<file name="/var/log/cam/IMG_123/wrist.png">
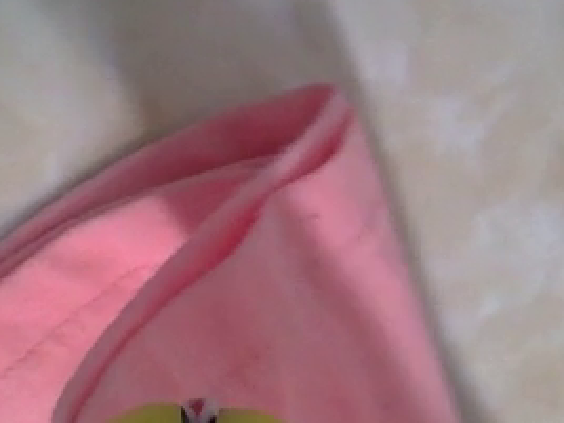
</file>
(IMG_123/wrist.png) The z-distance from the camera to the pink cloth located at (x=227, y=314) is 17.8cm.
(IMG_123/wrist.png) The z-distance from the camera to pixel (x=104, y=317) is 16.7cm.
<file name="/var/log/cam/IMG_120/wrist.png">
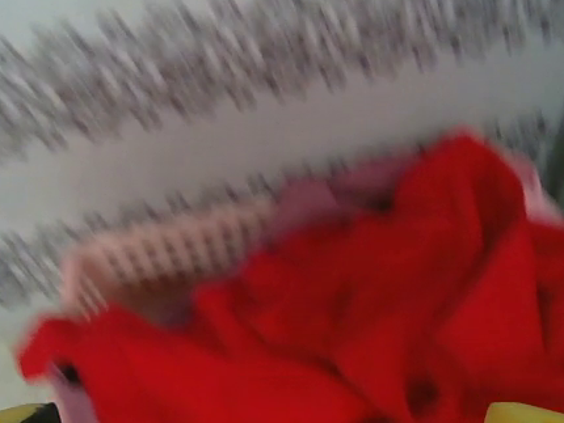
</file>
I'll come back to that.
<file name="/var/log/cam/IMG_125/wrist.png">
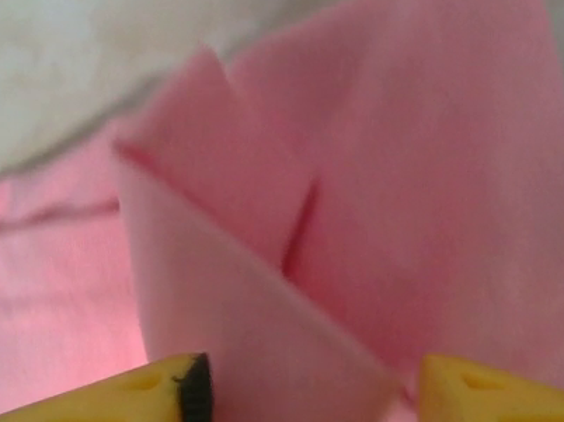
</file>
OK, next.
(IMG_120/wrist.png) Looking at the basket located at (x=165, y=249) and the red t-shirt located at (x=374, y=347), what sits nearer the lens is the red t-shirt.
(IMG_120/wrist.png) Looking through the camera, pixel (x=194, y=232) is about 37.9cm away.
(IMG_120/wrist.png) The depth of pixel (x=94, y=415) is 25.8cm.
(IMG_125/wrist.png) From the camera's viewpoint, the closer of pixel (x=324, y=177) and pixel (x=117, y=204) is pixel (x=324, y=177).
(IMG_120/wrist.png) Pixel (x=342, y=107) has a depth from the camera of 34.6cm.
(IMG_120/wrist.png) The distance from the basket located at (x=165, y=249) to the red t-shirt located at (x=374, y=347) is 18.6cm.
